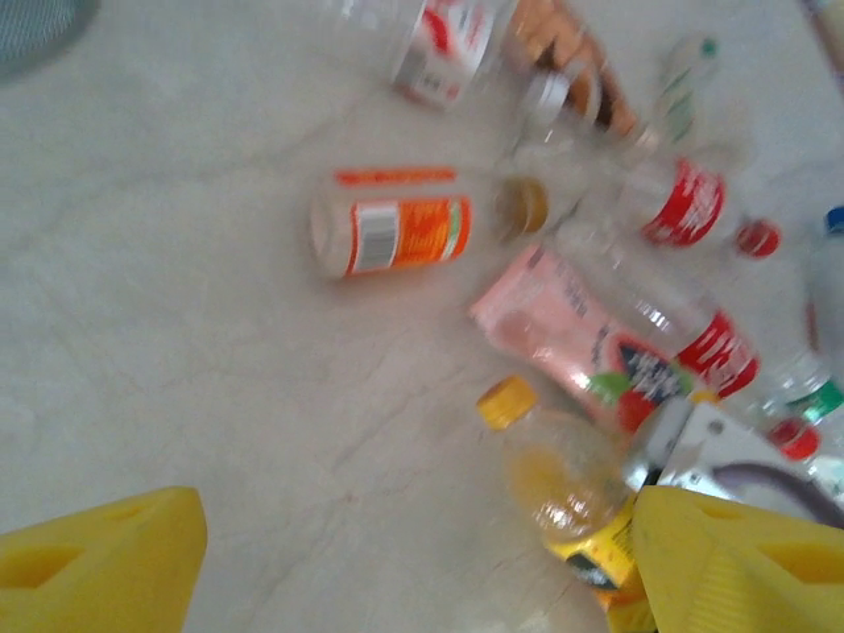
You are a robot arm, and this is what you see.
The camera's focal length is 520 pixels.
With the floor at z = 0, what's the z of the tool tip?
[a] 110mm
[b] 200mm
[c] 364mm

b

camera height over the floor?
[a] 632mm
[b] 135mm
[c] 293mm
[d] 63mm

c

